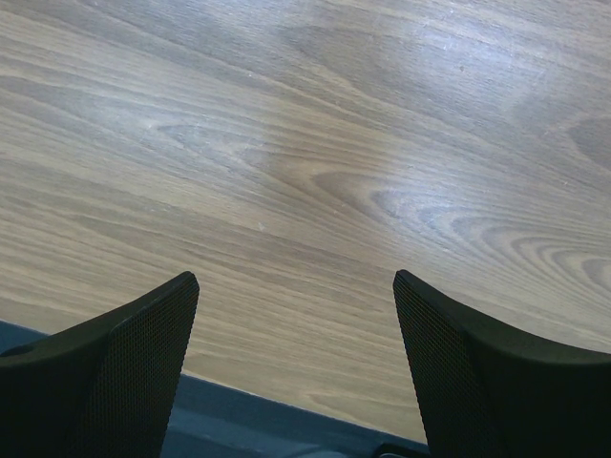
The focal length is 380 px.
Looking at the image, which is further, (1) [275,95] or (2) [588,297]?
(2) [588,297]

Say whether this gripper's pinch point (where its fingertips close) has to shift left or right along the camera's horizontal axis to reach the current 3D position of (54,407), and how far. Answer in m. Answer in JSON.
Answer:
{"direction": "left", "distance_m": 0.040}

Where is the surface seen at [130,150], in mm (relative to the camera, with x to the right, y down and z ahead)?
(-103, -47, 217)

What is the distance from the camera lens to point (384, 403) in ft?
0.962

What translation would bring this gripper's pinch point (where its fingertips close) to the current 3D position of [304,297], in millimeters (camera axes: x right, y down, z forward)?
(3, 25, 105)

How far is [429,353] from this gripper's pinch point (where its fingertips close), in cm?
5.9

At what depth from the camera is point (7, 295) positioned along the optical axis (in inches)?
10.67

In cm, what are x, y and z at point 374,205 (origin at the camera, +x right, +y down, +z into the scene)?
(4.0, -1.5, 22.3)

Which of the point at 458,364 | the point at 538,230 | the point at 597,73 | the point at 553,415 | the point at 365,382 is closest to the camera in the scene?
the point at 553,415

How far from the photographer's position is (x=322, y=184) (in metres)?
0.219

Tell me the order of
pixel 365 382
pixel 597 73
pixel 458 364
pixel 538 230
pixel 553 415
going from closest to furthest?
pixel 553 415 → pixel 458 364 → pixel 597 73 → pixel 538 230 → pixel 365 382

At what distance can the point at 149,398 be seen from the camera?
10.6 cm

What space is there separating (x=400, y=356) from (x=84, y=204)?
0.236 meters

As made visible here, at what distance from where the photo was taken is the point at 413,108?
19.8 centimetres

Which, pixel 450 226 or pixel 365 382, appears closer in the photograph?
pixel 450 226

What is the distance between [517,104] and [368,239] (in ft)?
0.355

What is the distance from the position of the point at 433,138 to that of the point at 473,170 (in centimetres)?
3.0

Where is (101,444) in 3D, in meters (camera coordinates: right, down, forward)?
(-0.045, 0.047, 0.082)

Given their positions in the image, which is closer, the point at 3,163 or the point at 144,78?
the point at 144,78

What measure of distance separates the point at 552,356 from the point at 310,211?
16.9 centimetres

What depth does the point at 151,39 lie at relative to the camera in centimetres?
19.1

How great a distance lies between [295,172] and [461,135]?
9.3cm

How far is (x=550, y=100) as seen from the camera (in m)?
0.192

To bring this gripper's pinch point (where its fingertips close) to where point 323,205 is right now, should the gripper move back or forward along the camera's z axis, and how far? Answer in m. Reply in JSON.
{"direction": "forward", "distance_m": 0.075}

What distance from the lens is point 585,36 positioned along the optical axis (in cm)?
17.9

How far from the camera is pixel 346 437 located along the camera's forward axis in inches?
12.35

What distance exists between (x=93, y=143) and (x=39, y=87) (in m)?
0.038
